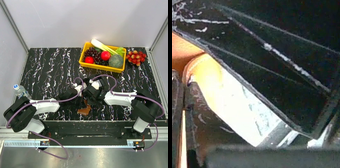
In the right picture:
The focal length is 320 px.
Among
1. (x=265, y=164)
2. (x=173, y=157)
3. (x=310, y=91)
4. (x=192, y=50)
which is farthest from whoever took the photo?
(x=192, y=50)

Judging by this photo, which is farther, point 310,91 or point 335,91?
point 310,91

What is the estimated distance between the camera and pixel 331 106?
9.6cm

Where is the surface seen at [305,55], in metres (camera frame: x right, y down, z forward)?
(0.014, -0.009, 0.100)

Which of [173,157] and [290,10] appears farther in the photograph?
[290,10]

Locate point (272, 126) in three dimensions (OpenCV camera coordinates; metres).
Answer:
(0.011, 0.031, 0.248)

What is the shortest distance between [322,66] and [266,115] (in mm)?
143

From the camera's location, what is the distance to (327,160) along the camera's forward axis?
0.04 m

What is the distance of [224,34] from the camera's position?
0.383ft

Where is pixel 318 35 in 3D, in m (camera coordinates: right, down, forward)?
(0.018, -0.014, 0.098)

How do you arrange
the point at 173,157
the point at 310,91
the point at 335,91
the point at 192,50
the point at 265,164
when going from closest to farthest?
the point at 265,164 → the point at 173,157 → the point at 335,91 → the point at 310,91 → the point at 192,50

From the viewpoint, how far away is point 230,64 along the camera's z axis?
0.12 meters

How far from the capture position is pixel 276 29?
102mm

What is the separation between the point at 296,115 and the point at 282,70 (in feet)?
0.05

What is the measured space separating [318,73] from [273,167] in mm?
66

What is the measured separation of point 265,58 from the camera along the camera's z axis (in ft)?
0.38

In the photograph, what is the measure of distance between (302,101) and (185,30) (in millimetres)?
51

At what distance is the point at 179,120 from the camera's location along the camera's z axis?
0.325ft

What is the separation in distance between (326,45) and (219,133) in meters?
0.04

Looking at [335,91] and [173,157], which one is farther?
[335,91]

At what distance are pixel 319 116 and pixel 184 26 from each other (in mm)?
59

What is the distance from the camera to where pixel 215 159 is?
1.41 inches

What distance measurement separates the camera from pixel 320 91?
0.10 metres
